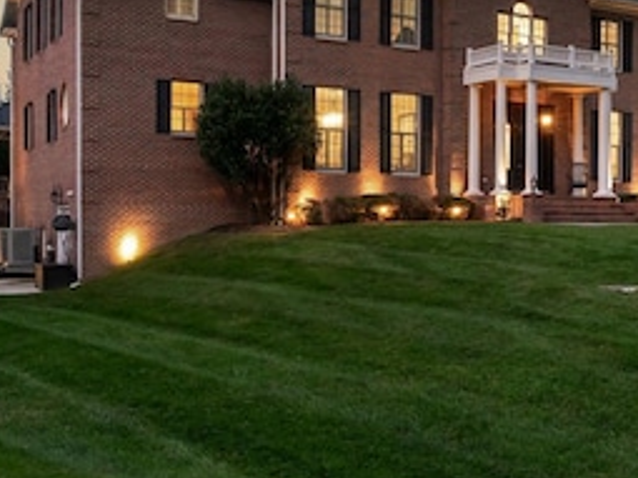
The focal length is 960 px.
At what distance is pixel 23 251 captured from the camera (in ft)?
82.2

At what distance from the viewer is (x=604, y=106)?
25.6 meters

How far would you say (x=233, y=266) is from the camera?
17943mm

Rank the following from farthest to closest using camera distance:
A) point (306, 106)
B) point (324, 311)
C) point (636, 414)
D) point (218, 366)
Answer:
1. point (306, 106)
2. point (324, 311)
3. point (218, 366)
4. point (636, 414)

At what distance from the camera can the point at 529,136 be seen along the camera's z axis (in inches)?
963

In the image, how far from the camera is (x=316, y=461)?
782cm

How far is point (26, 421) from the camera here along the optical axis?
9.80 m

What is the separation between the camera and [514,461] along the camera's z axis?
7.24m

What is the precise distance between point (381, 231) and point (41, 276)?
7625mm

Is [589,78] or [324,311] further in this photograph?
[589,78]

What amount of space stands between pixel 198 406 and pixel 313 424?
4.80 feet

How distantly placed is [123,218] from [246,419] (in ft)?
47.5

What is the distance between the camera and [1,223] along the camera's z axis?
1354 inches

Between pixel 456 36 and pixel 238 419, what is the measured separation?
17.9 metres

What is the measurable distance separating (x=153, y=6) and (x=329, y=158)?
17.9ft

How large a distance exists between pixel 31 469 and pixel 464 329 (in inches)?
197

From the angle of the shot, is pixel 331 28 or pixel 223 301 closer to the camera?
pixel 223 301

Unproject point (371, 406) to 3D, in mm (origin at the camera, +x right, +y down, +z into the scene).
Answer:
(493, 1500, 8843)

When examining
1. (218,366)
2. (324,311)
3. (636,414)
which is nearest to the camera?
(636,414)

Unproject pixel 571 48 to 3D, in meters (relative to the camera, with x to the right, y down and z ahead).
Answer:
(6.74, -5.07, 24.87)

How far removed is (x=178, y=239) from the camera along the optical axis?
2318cm

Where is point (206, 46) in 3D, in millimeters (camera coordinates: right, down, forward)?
(-2655, -4632, 23348)
